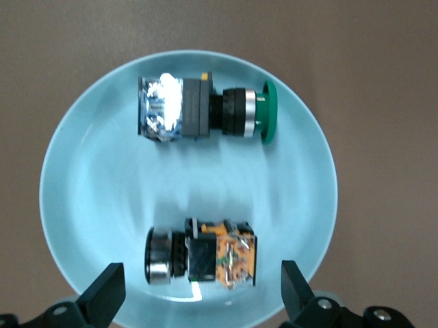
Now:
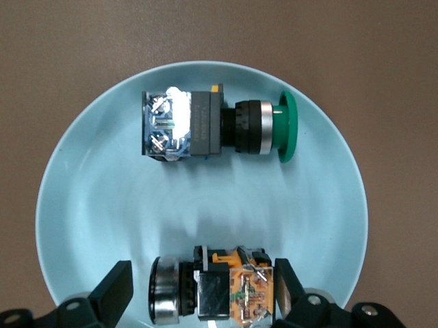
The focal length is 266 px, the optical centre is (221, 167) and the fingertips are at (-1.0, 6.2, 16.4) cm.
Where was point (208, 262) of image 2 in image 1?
[197, 231]
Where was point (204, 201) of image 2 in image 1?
[194, 179]
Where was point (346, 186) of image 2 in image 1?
[320, 168]
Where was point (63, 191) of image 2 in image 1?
[65, 168]
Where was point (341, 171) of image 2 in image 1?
[316, 154]
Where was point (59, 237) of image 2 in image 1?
[62, 210]
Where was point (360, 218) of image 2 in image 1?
[331, 197]
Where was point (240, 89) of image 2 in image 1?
[228, 76]
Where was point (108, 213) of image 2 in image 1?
[107, 188]
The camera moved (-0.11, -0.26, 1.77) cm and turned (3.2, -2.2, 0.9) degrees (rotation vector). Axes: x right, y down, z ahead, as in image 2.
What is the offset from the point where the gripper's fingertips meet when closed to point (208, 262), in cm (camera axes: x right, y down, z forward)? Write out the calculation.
In image 1: (197, 231)
Lens distortion: small
Corrected for the turn = (197, 231) rotated by (-3.2, 2.2, -0.9) degrees = (208, 247)
Parallax in y = 247 - 262 = -15 px
Pixels from centre = 247 - 167 = 80 px
Depth = (focal length · move down - pixels from centre · move ahead) / parallax = (266 · (-0.26) - 80 · 1.77) / (-15) = (-69.16 - 141.6) / (-15) = -210.76 / (-15) = 14.1 cm
Right of the camera = (x - centre x) · depth / focal length = (208 - 221) · 14.1 / 266 = -0.7 cm
Down from the camera = (y - centre y) · depth / focal length = (262 - 167) · 14.1 / 266 = 5.0 cm
Offset = (right, down, depth) - fingertips = (-0.7, 5.0, 14.1) - (-1.0, 6.2, 16.4) = (0.3, -1.2, -2.3) cm
Between the fingers? maybe
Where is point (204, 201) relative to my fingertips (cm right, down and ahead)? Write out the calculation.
In image 1: (194, 179)
Lens distortion: small
Corrected for the turn = (194, 179) rotated by (-3.2, 2.2, -0.9) degrees = (205, 194)
Parallax in y = 194 - 201 = -7 px, too small to triangulate
Depth ≈ 16.3 cm
Right of the camera = (x - centre x) · depth / focal length = (204 - 221) · 16.3 / 266 = -1.0 cm
Down from the camera = (y - centre y) · depth / focal length = (201 - 167) · 16.3 / 266 = 2.1 cm
Offset = (right, down, depth) - fingertips = (-1.0, 2.1, 16.3) - (-1.0, 6.2, 16.4) = (0.0, -4.1, -0.1) cm
Between the fingers? no
